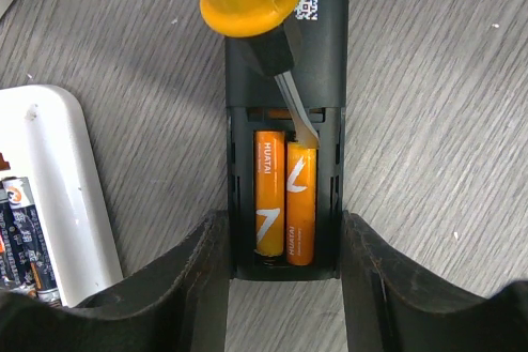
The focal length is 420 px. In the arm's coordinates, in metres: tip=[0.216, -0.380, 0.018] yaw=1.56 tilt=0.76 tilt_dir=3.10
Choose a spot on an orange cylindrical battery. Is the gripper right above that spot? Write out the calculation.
Orange cylindrical battery: pixel (269, 142)
Where the gripper would land: (286, 220)
Error right in the image ≈ -0.005 m
Error up in the image ≈ 0.028 m
Image right, in the arm's axes = (cos(yaw), sin(yaw)) = (cos(1.56), sin(1.56)) = (0.011, 1.000)
Image up, in the arm's axes = (-sin(yaw), cos(yaw)) = (-1.000, 0.011)
Move = error right × image right + error up × image up = -0.005 × (0.011, 1.000) + 0.028 × (-1.000, 0.011) = (-0.028, -0.005) m
New position = tip + move = (0.216, -0.380) + (-0.028, -0.005) = (0.188, -0.385) m
Length of the move = √((-0.028)² + (-0.005)²) = 0.028 m
Lined up (within 0.02 m)? 0.028 ≥ 0.02, so no
